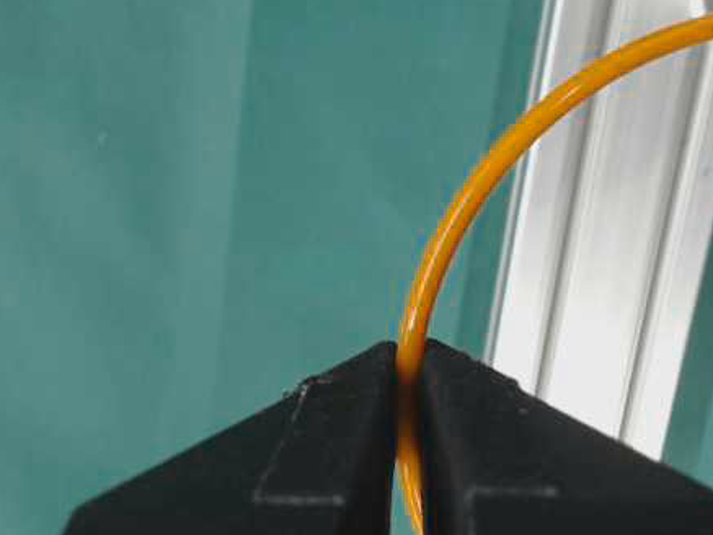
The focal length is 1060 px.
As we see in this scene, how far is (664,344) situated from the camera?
1.113 ft

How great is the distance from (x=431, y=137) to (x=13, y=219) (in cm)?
14.2

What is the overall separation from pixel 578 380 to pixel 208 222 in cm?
13.4

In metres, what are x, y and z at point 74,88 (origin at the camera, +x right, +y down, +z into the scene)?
(-0.090, -0.057, 0.347)

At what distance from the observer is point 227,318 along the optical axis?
0.37m

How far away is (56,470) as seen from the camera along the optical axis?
15.30 inches

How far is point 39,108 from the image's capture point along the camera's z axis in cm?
35.0

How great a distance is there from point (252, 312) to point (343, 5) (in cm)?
10.8

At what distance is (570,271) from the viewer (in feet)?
1.09

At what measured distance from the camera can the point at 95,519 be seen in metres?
0.08

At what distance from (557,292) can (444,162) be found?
0.06 meters

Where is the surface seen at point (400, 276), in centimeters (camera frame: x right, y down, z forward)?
(1.5, 0.3, 36.3)

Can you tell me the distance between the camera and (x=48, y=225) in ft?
1.18

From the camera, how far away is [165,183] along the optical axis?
0.36m

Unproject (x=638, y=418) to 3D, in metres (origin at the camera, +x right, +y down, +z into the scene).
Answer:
(0.094, 0.050, 0.349)

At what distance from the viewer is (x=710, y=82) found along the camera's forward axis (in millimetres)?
314

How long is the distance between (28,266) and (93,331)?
31 mm

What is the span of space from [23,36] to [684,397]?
0.25 metres
